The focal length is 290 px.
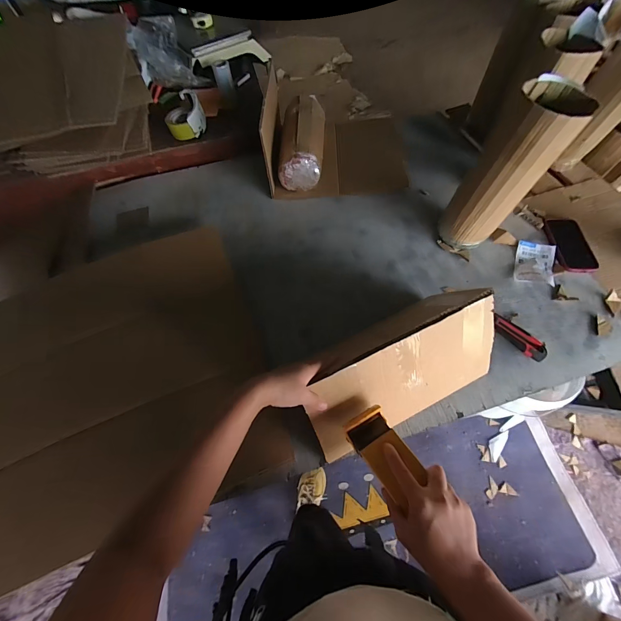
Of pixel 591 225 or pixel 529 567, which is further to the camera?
pixel 529 567

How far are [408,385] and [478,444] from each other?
94.0 centimetres

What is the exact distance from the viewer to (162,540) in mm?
255

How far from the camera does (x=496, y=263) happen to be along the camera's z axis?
68.8 cm

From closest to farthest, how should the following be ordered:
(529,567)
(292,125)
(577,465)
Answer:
(292,125), (529,567), (577,465)

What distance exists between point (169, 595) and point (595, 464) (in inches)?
63.26

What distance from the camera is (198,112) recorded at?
2.809 ft

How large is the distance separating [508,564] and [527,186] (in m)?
1.19

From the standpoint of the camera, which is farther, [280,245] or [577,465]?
[577,465]

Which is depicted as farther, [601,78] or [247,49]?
[247,49]

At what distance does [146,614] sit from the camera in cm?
22.7

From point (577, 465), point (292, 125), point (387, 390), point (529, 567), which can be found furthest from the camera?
point (577, 465)

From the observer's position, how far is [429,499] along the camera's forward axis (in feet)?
1.04

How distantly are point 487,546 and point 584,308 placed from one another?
2.945ft

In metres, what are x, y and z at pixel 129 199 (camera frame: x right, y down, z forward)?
(-0.544, -0.334, 0.880)

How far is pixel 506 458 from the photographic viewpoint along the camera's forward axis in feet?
3.67

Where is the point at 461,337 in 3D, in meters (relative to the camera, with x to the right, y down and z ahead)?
(0.247, 0.044, 0.473)

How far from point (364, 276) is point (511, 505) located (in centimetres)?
106.1

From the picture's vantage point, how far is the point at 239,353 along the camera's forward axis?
0.80 meters

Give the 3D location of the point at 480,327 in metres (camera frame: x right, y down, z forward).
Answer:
(0.281, 0.029, 0.477)

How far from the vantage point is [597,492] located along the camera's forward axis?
1.07m

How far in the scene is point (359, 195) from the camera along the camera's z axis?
826 millimetres

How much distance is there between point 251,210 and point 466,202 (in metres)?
0.54
